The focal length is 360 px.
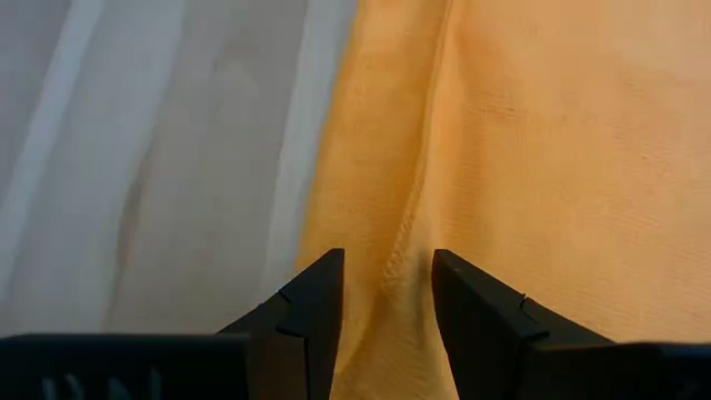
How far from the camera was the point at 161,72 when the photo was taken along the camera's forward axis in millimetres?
133

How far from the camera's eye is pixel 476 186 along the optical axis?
0.407ft

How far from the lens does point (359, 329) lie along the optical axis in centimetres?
11.2

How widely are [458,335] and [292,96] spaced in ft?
0.321

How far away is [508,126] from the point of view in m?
0.130

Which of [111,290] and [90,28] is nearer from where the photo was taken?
[111,290]

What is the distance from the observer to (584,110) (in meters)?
0.133

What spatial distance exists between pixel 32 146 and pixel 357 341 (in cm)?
13.1

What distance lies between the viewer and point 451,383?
0.350 ft

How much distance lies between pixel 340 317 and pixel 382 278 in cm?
2.7

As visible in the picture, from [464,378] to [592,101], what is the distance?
114mm

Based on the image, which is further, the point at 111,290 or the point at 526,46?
the point at 526,46

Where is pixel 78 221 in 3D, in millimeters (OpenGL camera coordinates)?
(-94, -6, -119)

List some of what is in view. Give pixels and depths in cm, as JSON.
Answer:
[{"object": "cloth", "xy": [387, 282], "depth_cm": 11.4}]

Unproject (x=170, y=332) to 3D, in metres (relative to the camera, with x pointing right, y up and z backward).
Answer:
(-0.059, -0.041, -0.112)

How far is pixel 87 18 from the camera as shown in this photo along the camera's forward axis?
137 mm

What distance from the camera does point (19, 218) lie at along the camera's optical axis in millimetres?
119
